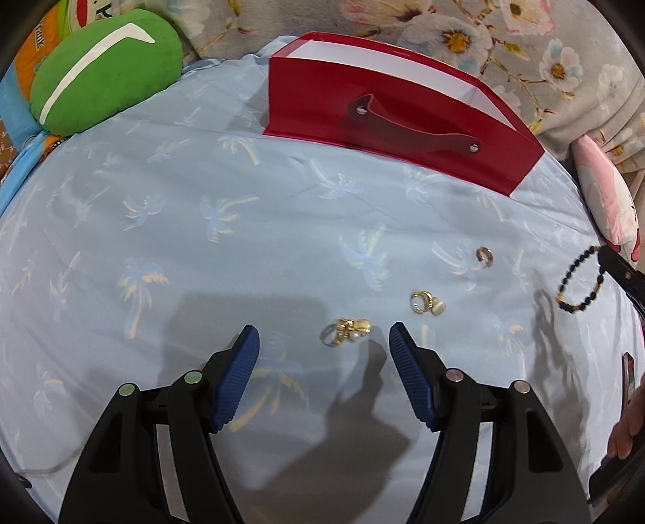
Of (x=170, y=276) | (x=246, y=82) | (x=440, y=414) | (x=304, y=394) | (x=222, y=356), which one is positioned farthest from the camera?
(x=246, y=82)

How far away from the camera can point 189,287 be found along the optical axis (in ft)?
0.437

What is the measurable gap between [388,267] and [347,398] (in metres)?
0.088

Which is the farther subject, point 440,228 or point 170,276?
point 440,228

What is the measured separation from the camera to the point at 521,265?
7.46 inches

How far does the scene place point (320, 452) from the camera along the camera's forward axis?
0.313 feet

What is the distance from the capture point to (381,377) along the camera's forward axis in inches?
4.78

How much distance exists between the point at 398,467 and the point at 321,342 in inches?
3.31

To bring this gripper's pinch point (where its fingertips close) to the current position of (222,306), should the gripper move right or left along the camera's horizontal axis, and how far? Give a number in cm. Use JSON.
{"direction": "left", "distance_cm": 5.6}

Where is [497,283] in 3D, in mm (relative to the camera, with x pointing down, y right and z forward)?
(18, 147, 171)

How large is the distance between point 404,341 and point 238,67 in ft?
1.621

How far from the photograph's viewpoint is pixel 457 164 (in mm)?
240

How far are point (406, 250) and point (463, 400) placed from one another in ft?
0.412

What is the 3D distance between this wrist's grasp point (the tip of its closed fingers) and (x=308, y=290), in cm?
2.4

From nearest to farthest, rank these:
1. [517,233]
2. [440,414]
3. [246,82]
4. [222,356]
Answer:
[440,414]
[222,356]
[517,233]
[246,82]

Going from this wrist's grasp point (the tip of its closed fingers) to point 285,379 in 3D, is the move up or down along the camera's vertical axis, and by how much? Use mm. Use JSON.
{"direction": "down", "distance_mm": 24}

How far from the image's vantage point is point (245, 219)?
0.167 meters

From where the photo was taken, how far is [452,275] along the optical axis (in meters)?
0.167

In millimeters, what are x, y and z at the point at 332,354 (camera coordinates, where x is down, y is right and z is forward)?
(49, 5, 125)

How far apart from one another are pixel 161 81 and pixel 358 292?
1.742 feet

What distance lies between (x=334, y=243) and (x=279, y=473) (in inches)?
5.63

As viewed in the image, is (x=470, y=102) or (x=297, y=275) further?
(x=470, y=102)

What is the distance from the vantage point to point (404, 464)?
0.306 ft

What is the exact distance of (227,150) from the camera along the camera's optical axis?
205mm

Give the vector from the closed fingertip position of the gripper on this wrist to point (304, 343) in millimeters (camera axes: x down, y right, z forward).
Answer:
(9, -9, -4)

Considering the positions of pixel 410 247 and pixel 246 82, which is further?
pixel 246 82

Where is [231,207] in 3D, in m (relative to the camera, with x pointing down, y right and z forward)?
(-0.040, -0.067, 0.172)
